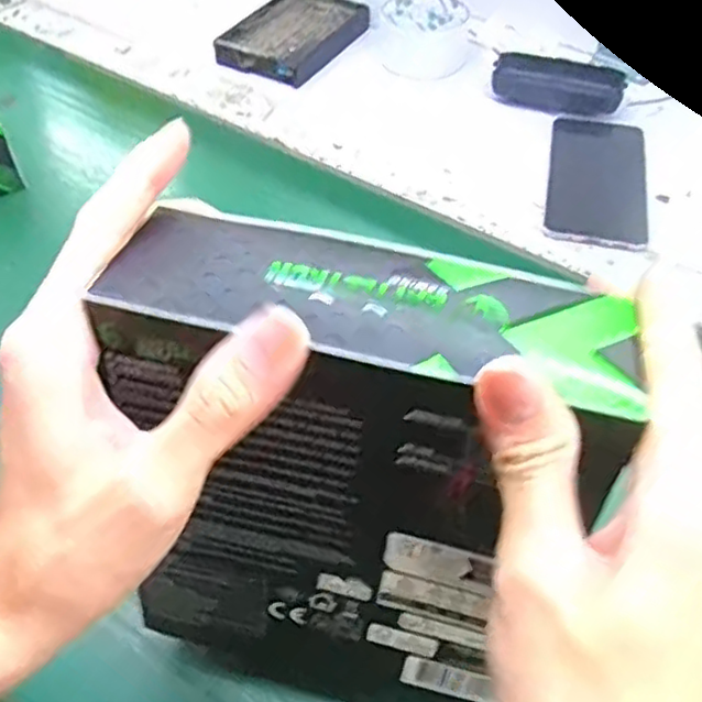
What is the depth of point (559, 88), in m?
0.636
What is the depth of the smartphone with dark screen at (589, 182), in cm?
58.0
